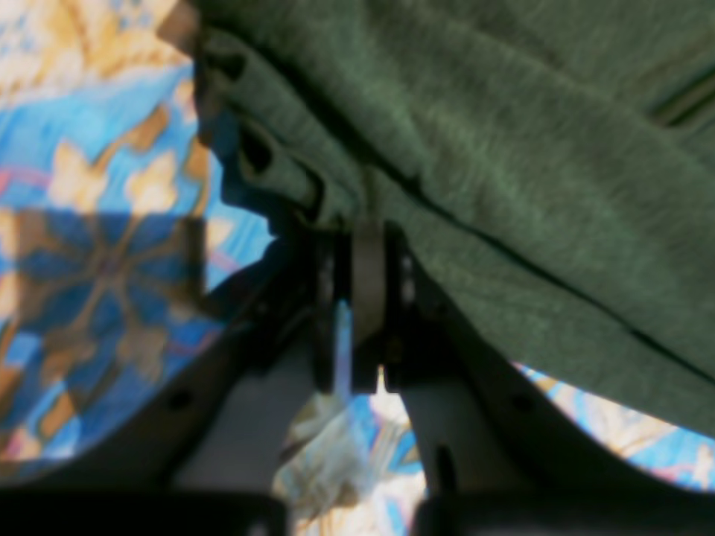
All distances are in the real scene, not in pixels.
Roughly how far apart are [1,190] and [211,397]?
8.6 centimetres

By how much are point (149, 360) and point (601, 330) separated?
5.78 inches

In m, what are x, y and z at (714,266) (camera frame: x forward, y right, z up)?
(0.149, 0.134, 0.001)

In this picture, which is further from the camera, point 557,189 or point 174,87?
point 557,189

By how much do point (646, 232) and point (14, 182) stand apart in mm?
193

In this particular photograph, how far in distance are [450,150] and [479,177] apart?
1.2 centimetres

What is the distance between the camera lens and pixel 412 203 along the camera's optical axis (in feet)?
0.40

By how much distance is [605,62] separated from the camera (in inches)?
5.45

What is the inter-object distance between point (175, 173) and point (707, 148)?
0.19m

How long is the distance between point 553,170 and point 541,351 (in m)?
0.06

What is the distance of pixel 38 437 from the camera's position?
0.344 feet

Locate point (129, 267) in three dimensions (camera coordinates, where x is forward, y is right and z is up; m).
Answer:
(0.109, -0.061, 0.000)

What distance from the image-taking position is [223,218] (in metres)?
0.12

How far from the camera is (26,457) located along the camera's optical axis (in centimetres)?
10.4

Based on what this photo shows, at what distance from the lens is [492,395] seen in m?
0.06

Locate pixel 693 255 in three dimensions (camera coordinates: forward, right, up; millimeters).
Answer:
(147, 124, 5)

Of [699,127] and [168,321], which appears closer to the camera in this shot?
[168,321]

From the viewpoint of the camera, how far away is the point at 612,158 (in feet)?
0.45

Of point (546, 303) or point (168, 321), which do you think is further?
point (546, 303)

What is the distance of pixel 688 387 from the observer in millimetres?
152

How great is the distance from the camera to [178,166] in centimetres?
11.1
